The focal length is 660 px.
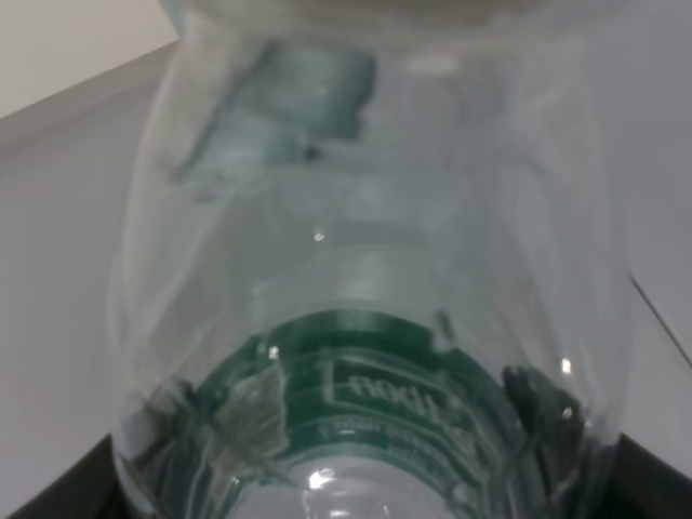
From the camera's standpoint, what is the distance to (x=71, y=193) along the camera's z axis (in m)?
0.39

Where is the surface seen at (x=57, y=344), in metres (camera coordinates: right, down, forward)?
(-0.166, 0.048, 0.380)

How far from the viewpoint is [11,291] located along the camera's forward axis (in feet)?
1.25

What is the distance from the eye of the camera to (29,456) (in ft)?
1.22

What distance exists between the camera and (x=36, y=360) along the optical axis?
14.89 inches

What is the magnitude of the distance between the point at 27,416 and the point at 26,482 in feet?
0.12

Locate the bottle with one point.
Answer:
(368, 271)

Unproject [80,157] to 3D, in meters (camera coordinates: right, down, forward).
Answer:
(-0.153, -0.059, 0.380)

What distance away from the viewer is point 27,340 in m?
0.38

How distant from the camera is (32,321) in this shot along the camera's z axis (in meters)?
0.38

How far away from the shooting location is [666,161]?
1.155 feet

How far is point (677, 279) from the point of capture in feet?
1.10

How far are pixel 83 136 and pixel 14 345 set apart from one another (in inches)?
4.93
